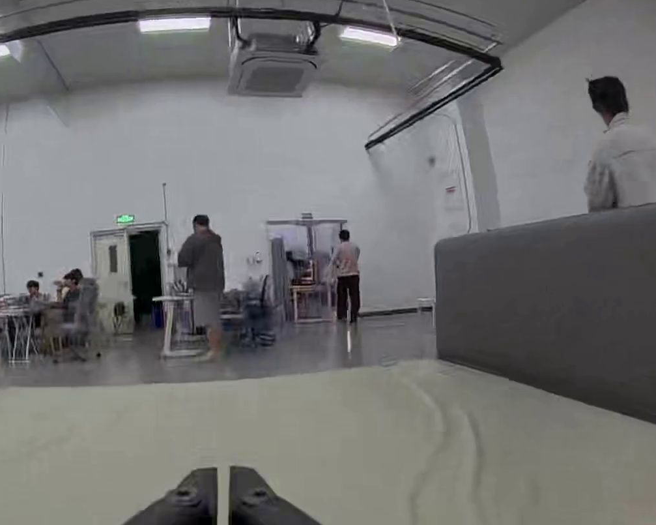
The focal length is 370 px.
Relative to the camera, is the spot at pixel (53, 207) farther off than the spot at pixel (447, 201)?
No
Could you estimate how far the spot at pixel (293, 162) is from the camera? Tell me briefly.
About 7.62 m from the camera.
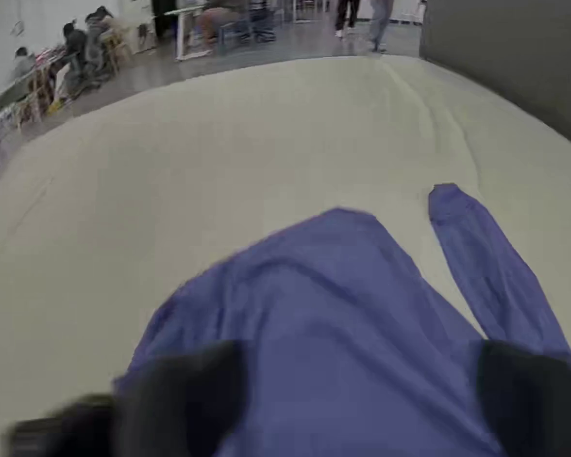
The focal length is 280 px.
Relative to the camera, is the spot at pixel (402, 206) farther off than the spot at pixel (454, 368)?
Yes
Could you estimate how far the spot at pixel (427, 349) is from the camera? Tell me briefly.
About 0.22 m from the camera.
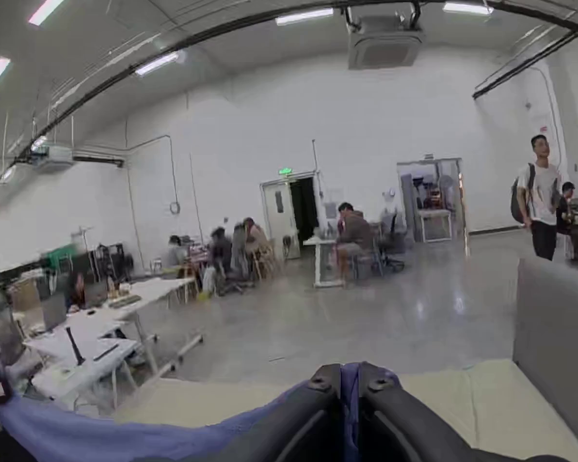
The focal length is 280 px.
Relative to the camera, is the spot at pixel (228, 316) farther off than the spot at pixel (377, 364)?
Yes
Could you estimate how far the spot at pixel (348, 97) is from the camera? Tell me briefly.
About 6.37 m from the camera.
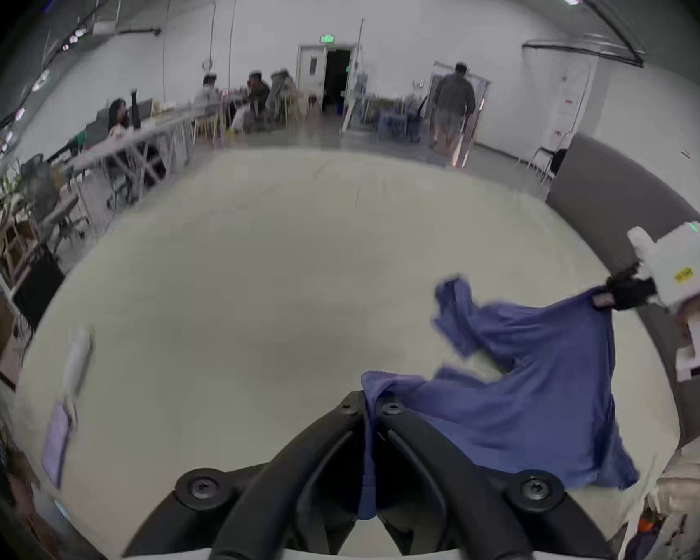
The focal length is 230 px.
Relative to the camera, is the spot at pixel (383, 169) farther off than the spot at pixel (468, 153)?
No
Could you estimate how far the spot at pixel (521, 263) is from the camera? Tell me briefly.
About 0.52 m from the camera.
